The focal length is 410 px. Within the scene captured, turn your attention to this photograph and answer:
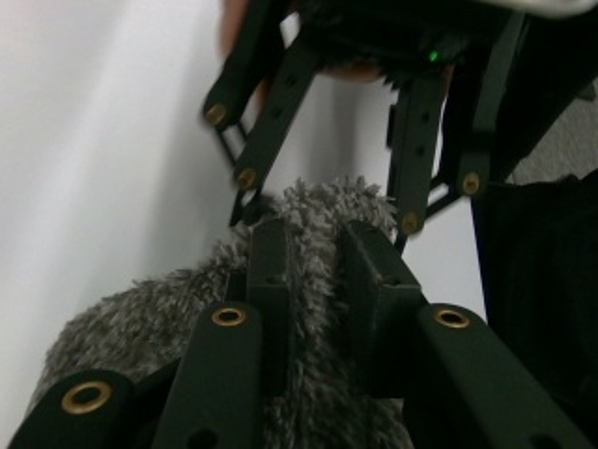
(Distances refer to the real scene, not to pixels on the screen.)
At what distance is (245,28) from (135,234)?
11.1 centimetres

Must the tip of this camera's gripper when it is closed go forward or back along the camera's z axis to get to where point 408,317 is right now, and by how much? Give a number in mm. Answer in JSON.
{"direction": "back", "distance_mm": 39}

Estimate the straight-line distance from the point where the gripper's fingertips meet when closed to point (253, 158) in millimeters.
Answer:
40

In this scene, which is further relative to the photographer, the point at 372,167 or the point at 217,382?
the point at 372,167

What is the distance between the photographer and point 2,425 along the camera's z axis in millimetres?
150

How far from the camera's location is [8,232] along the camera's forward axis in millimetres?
180

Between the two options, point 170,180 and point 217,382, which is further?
point 170,180

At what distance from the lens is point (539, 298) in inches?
10.97

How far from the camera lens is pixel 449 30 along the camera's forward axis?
0.11 metres

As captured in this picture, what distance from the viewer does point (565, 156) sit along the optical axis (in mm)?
1130

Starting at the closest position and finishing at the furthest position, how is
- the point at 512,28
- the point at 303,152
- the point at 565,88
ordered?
the point at 512,28 → the point at 303,152 → the point at 565,88

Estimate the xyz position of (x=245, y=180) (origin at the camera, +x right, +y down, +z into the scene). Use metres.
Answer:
(-0.018, -0.015, 0.135)

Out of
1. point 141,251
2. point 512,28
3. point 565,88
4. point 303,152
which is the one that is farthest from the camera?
point 565,88

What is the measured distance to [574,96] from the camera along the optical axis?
1.317ft

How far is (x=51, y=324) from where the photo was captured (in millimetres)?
167

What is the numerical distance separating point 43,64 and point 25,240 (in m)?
0.11

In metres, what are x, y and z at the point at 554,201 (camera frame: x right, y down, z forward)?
(0.207, -0.019, 0.338)

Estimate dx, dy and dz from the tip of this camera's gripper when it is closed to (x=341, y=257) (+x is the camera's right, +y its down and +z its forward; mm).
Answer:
(6, 0, -16)

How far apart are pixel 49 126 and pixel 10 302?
0.09 metres

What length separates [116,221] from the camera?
189 mm

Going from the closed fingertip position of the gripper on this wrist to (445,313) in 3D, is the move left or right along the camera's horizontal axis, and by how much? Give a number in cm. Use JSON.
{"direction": "right", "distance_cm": 2.2}

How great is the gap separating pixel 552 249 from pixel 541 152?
0.98 m

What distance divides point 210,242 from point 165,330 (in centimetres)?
9.8

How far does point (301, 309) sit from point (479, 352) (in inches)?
1.48

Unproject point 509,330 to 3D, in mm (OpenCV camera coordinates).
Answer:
(139, 70, 274)

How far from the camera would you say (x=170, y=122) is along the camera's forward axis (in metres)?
0.21

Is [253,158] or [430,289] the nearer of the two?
[253,158]
